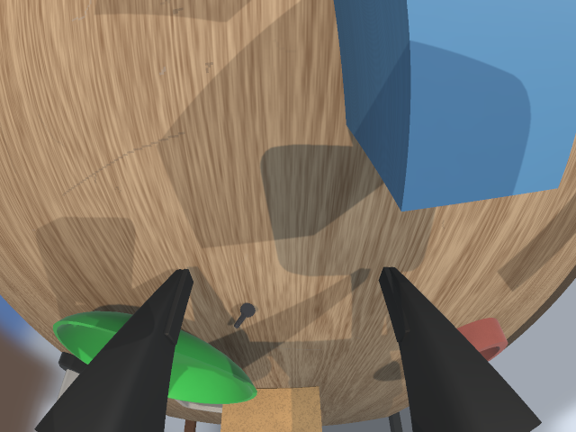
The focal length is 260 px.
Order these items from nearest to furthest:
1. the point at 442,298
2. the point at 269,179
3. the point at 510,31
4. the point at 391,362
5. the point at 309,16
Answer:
the point at 510,31, the point at 309,16, the point at 269,179, the point at 442,298, the point at 391,362

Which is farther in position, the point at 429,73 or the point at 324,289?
the point at 324,289

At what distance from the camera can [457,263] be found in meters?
0.107

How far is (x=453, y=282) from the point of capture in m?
0.117

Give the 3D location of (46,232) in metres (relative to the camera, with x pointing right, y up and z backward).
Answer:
(-0.123, -0.008, -0.091)

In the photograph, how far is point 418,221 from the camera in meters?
0.090

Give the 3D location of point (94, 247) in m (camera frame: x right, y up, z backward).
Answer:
(-0.090, -0.015, -0.097)

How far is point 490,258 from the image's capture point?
10.8 cm

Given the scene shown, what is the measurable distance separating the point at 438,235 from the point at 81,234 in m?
0.156

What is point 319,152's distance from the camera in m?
0.073

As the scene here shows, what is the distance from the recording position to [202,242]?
9.4cm

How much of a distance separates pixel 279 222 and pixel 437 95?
0.227 ft

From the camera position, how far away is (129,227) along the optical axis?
0.089 m

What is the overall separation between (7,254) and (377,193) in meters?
0.230

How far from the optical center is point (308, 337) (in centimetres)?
14.5

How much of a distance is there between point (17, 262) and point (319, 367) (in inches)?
9.56

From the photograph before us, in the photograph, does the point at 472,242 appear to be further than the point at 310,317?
No
